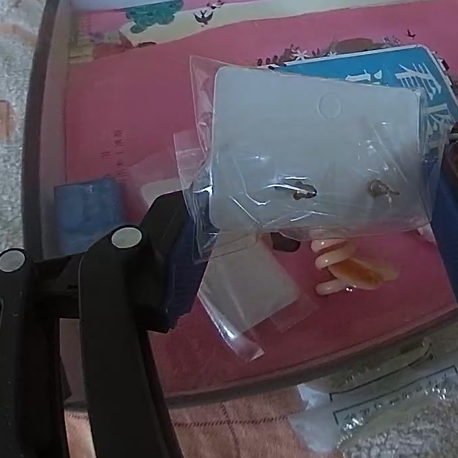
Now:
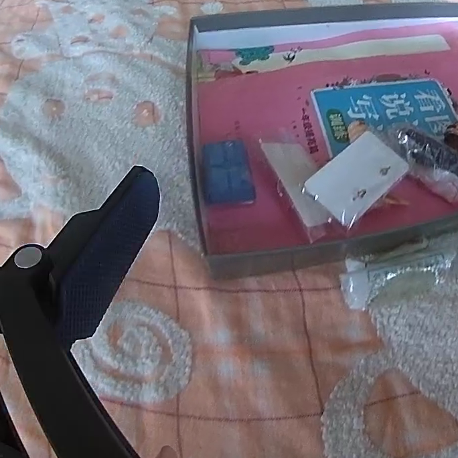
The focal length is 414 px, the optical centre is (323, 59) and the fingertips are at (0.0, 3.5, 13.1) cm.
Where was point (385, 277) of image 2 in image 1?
[362, 416]
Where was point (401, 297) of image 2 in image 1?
[388, 424]
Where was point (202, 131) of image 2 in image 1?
[64, 152]
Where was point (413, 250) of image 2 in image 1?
[408, 363]
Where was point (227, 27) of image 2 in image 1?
out of view
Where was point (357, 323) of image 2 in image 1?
out of view
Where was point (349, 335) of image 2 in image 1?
out of view
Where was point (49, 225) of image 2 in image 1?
out of view
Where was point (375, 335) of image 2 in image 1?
out of view
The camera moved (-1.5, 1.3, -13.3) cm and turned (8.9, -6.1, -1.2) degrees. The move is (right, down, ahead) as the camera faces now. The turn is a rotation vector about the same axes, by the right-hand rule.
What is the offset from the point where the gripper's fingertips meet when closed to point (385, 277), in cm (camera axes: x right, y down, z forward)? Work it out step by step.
In image 1: (362, 416)
Lens distortion: too large to triangulate
Depth by eye ≈ 21.6 cm
Right of the camera ≈ 3.6 cm
Down from the camera ≈ 12.8 cm
Offset = (right, down, depth) - fingertips = (3.6, 12.8, 21.6) - (0.0, 3.5, 13.1) = (3.6, 9.3, 8.5) cm
Is that point where the fingertips would close? no
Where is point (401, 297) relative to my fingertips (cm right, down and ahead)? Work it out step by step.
In image 1: (388, 424)
Lens distortion: too large to triangulate
Depth by eye ≈ 22.2 cm
Right of the camera ≈ 4.8 cm
Down from the camera ≈ 14.7 cm
Offset = (right, down, depth) - fingertips = (4.8, 14.7, 22.2) - (0.0, 3.5, 13.1) = (4.8, 11.2, 9.1) cm
Is that point where the fingertips would close? no
